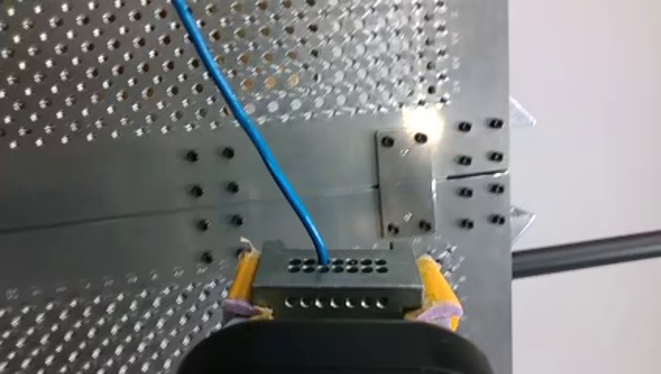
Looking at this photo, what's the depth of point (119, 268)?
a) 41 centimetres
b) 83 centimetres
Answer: a) 41 centimetres
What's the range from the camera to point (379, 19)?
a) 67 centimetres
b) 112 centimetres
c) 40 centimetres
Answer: c) 40 centimetres
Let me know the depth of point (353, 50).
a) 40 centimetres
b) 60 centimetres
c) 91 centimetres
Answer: a) 40 centimetres
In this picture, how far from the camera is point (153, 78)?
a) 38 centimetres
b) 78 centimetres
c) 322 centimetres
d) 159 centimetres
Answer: a) 38 centimetres
